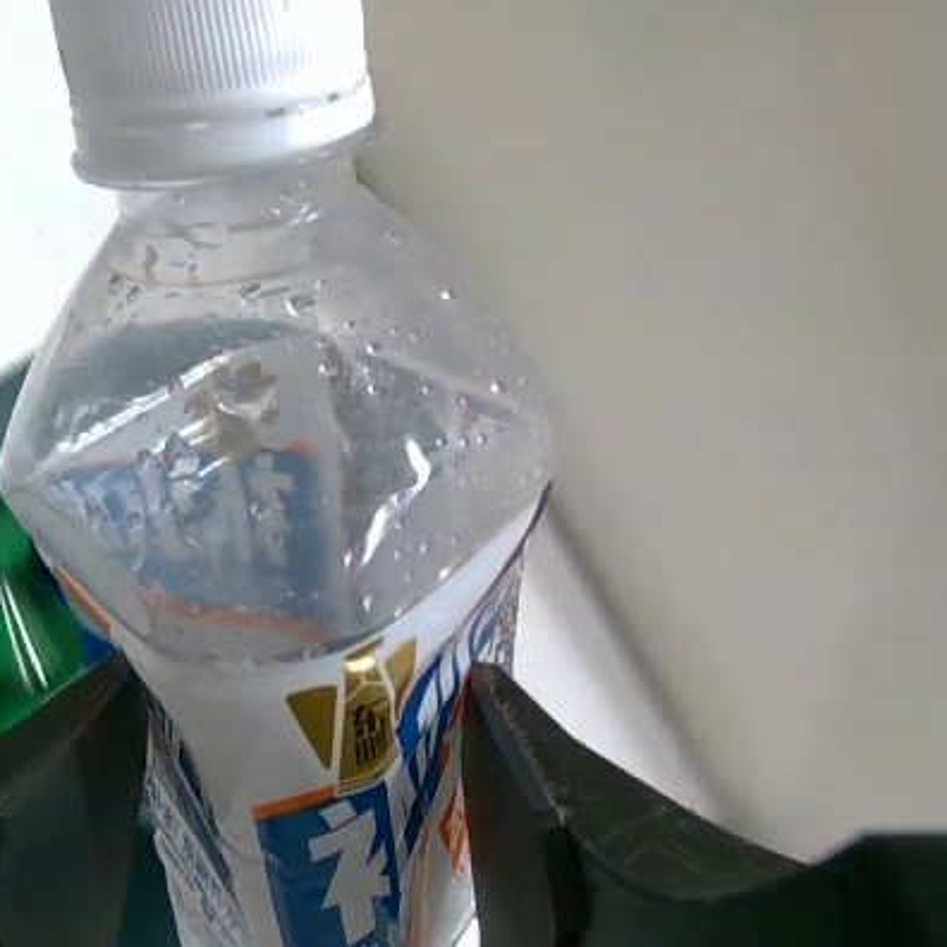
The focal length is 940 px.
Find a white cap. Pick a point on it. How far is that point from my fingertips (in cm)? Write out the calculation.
Where the fingertips would meet: pixel (304, 681), depth ~ 14.9 cm
White cap: pixel (194, 87), depth ~ 10.9 cm
Forward = object depth - fingertip depth = 10.9 - 14.9 = -4.0 cm
Right of the fingertips ~ -1.1 cm
Down from the fingertips ~ -7.4 cm
Straight-line distance = sqrt(forward**2 + right**2 + down**2) = sqrt((-4.0)**2 + (-1.1)**2 + (-7.4)**2) = 8.5 cm
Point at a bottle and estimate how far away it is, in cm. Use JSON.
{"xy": [278, 448], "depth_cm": 11.2}
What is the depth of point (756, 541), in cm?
72.7
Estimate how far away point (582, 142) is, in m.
0.574
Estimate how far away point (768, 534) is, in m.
0.715
